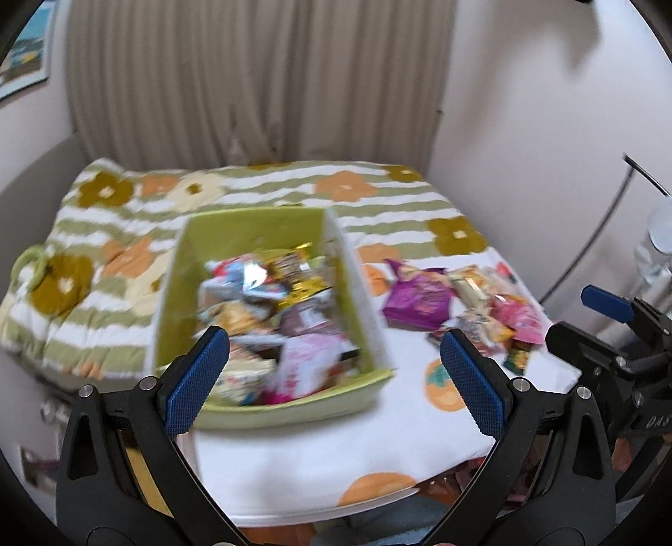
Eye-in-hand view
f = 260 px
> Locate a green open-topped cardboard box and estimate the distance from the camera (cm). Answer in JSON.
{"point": [269, 311], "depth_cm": 38}
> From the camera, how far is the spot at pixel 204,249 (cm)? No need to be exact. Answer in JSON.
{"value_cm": 41}
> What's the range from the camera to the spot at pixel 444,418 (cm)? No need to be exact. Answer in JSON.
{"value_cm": 30}
